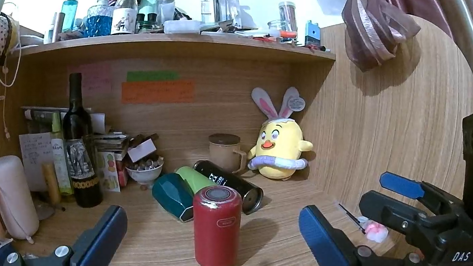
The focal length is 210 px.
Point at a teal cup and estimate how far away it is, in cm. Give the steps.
Location: (171, 191)
Edges: (163, 208), (188, 186)
Span in the image = √((188 - 163)² + (208 - 186)²) = 33 px
Actual span ≈ 6.7 cm
Distance from the camera = focal length · actual span / span in the image = 210 · 6.7 / 33 = 42.6 cm
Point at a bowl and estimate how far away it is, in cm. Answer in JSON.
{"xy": [143, 177], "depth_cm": 51.5}
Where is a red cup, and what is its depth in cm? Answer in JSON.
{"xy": [216, 204], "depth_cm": 23.2}
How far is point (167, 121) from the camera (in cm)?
59.6
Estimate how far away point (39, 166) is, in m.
0.368
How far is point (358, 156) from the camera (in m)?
0.395
